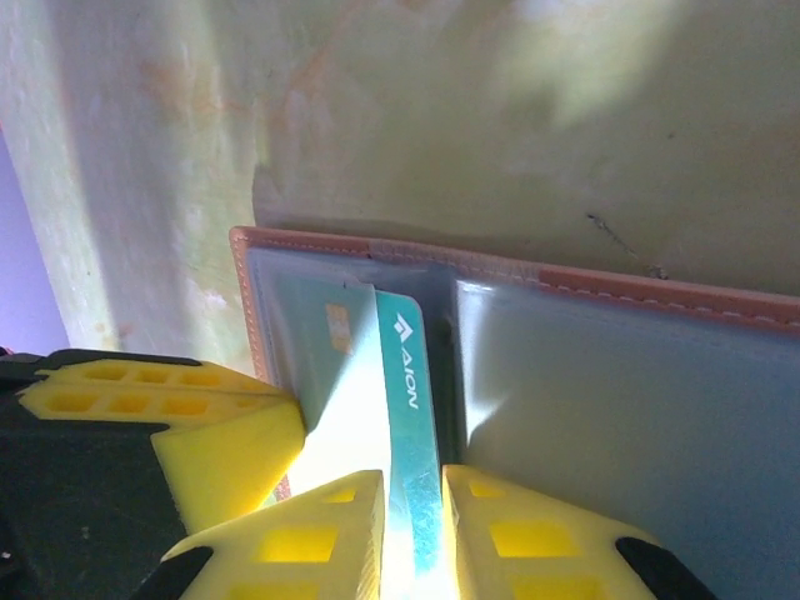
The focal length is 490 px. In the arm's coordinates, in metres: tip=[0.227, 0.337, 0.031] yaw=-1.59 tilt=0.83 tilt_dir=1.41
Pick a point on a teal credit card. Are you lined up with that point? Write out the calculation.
Teal credit card: at (408, 364)
Going straight down, the gripper lands at: (434, 476)
Gap right in the picture: about -0.006 m
Gap up in the picture: about 0.023 m
Picture right, in the arm's axes = (cos(yaw), sin(yaw)) = (cos(-1.59), sin(-1.59)) = (-0.019, -1.000)
Picture up, in the arm's axes = (-sin(yaw), cos(yaw)) = (1.000, -0.019)
Move = gap right * picture right + gap up * picture up = -0.006 * (-0.019, -1.000) + 0.023 * (1.000, -0.019) = (0.023, 0.006) m
New position = tip + move = (0.227, 0.337) + (0.023, 0.006) = (0.250, 0.343) m
Distance to move = sqrt(0.023^2 + 0.006^2) = 0.024 m
Lined up (within 0.02 m)? 0.024 >= 0.02, so no
